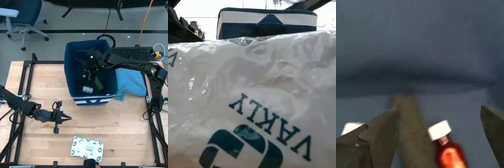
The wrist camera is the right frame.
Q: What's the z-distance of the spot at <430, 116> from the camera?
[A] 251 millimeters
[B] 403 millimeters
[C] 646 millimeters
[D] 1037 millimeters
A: A
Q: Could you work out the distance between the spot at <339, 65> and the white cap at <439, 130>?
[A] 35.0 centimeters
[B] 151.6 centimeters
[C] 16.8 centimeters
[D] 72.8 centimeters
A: C
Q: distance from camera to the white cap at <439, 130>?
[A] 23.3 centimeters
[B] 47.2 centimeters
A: A
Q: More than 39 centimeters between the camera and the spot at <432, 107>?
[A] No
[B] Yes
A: A
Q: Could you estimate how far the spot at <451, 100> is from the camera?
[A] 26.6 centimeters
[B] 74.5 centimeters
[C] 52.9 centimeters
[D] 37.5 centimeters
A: A
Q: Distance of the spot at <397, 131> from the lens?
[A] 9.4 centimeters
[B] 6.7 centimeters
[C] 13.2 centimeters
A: A
